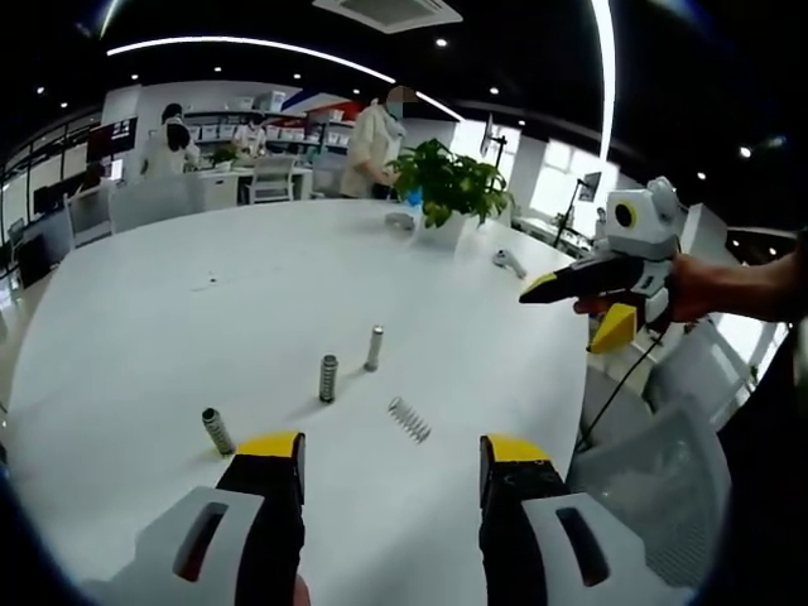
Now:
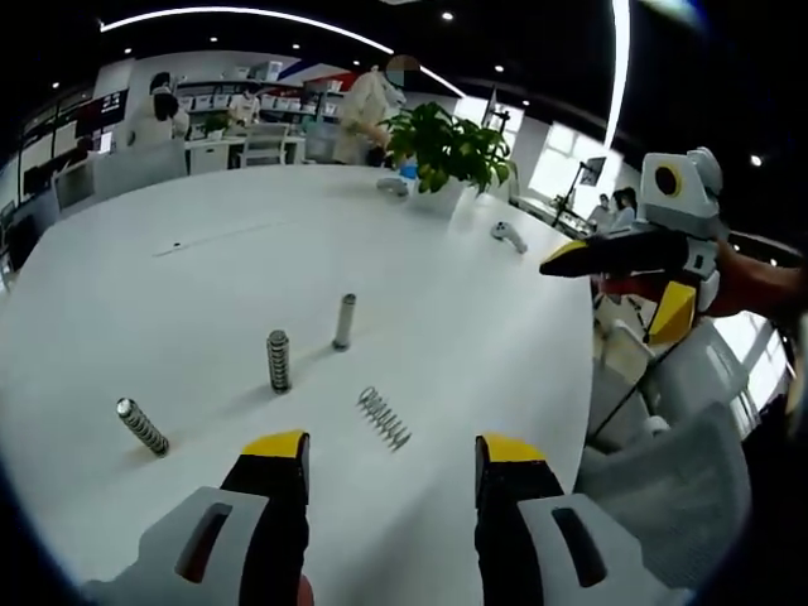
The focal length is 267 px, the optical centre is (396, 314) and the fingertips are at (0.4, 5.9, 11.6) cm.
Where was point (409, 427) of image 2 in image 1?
[429, 424]
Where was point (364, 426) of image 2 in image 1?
[393, 427]
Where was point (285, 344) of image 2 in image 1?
[335, 365]
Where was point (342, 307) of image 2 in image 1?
[373, 337]
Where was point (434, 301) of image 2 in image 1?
[445, 327]
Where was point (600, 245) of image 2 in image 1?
[569, 275]
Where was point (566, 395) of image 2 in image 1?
[560, 400]
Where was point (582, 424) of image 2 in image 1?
[575, 424]
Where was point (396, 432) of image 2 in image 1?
[419, 429]
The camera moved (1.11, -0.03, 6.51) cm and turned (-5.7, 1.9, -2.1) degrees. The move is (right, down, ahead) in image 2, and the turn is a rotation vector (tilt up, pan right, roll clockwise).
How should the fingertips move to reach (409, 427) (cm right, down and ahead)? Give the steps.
Same point in image 1: (429, 424)
Lens distortion: too large to triangulate
Depth by eye ≈ 20.2 cm
Right of the camera ≈ 1.0 cm
Down from the camera ≈ 9.1 cm
Offset = (right, down, depth) - fingertips = (1.0, 9.1, 20.2) - (0.4, 5.9, 11.6) = (0.6, 3.2, 8.6) cm
Between the fingers? no
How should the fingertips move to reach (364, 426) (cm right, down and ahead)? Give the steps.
Same point in image 1: (393, 427)
Lens distortion: small
Without the rotation = (393, 427) rotated by (5.7, -1.9, 2.1) degrees = (381, 397)
Parallax in y = 397 - 426 = -29 px
Pixels from centre = 397 - 314 = 83 px
Depth = (focal length · move down - pixels from centre · move ahead) / parallax = (267 · (-0.03) - 83 · 6.51) / (-29) = (-8.01 - 540.33) / (-29) = -548.34 / (-29) = 18.9 cm
Right of the camera ≈ -2.5 cm
Down from the camera ≈ 8.4 cm
Offset = (right, down, depth) - fingertips = (-2.5, 8.4, 18.9) - (0.4, 5.9, 11.6) = (-2.9, 2.5, 7.3) cm
Between the fingers? no
